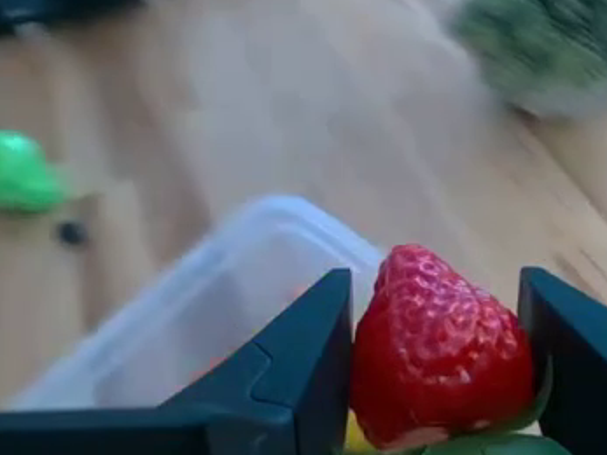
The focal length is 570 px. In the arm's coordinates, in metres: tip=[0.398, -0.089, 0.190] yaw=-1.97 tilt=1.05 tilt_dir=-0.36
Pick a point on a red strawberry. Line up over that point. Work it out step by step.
Red strawberry: at (441, 345)
Going straight down, the gripper lands at: (441, 295)
Offset right in the image ≈ -0.001 m
Offset up in the image ≈ -0.017 m
Image right, in the arm's axes = (cos(yaw), sin(yaw)) = (cos(-1.97), sin(-1.97)) = (-0.389, -0.921)
Image up, in the arm's axes = (-sin(yaw), cos(yaw)) = (0.921, -0.389)
Move = offset right · image right + offset up · image up = -0.001 · (-0.389, -0.921) + (-0.017) · (0.921, -0.389) = (-0.015, 0.008) m
Goal = tip + move = (0.398, -0.089) + (-0.015, 0.008) = (0.383, -0.081) m
Length of the move = √((-0.015)² + 0.008²) = 0.017 m
Lined up before moving (within 0.02 m)? 0.017 < 0.02, so yes
